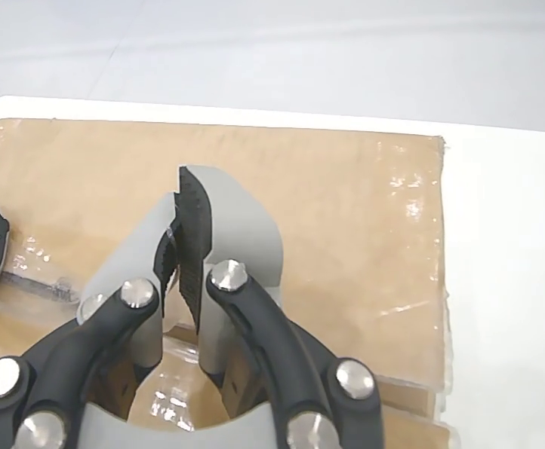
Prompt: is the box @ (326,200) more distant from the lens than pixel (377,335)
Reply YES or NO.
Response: YES

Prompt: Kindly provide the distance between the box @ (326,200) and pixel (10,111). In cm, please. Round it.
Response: 57cm

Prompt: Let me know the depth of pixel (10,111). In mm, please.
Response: 504mm

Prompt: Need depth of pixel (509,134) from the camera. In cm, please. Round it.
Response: 37cm

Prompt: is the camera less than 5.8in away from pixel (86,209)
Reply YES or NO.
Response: NO

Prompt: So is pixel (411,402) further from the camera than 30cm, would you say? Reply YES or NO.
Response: NO

